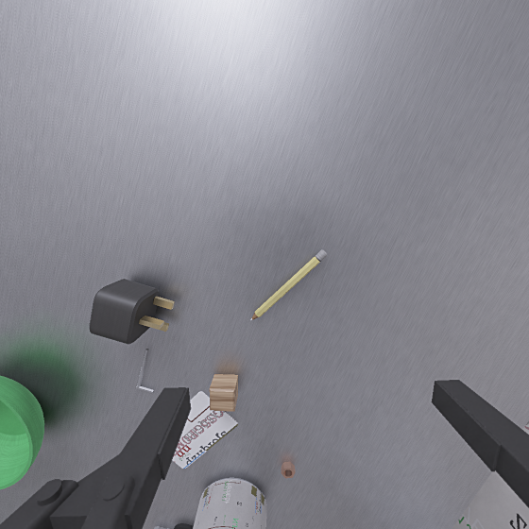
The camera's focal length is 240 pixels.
Input: Is the card within a radius of 100 mm around the gripper fingertips? Yes or no?
Output: no
Input: Okay so which is closer to the fingers, the pencil or the nut?
Output: the pencil
Input: Relative to my gripper, is the plug on the left or the right?
Output: left
Input: What's the planar correction from the current tool axis to point (5, 131), in mm?
Output: left: 232 mm, then up: 133 mm
Input: How far away is the cube from the hand's fingertips, in mm?
Output: 146 mm
Input: In the tool frame, what's the up-or-down component of the offset to point (496, 82) from the tool axis, in mm?
Output: up: 164 mm
